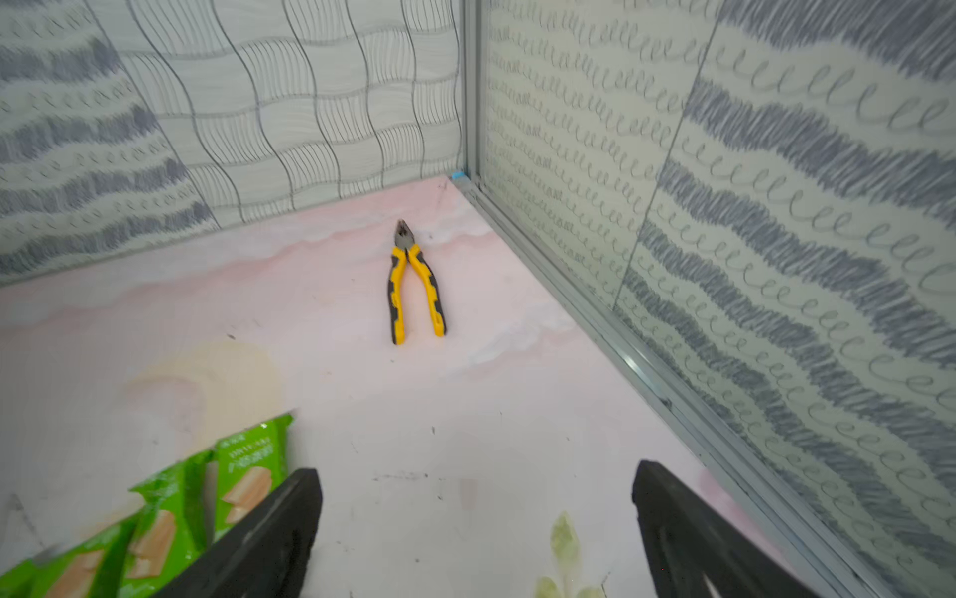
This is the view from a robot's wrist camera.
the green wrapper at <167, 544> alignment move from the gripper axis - Left: 7 inches, then down: 5 inches
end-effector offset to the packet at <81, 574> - Left: 9 inches, then down: 5 inches, then forward: 2 inches
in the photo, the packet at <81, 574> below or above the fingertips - Below
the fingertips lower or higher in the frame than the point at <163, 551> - Higher
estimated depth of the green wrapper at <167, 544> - 8 inches
